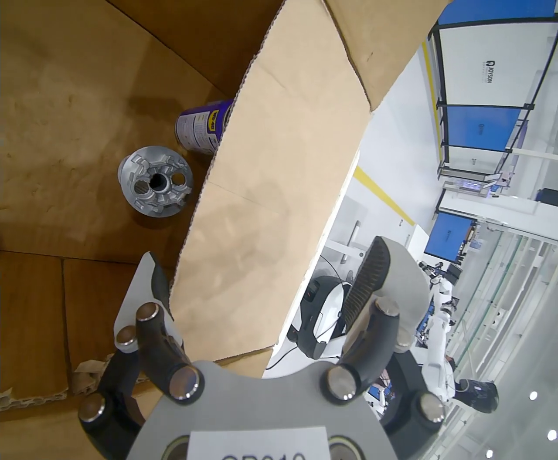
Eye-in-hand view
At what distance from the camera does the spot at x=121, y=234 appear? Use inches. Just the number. 9.0
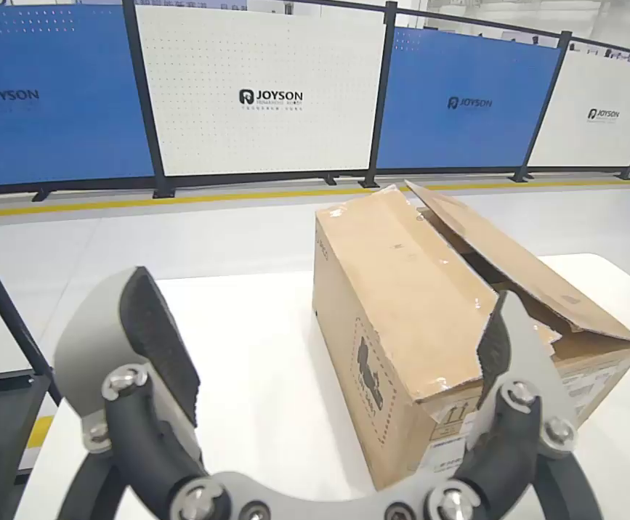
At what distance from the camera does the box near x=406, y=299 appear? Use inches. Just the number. 12.4
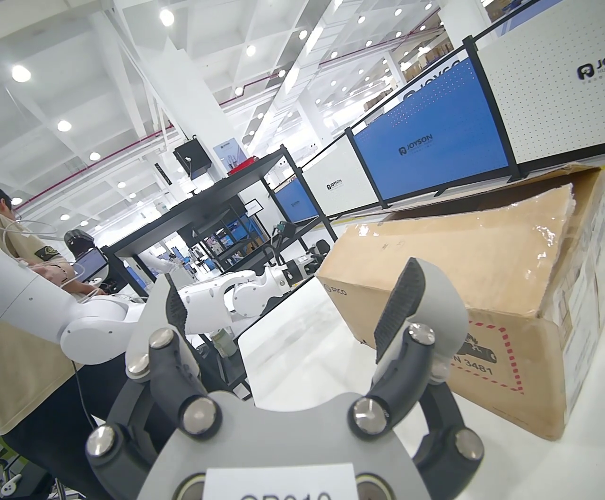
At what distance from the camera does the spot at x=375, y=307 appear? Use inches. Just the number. 12.1
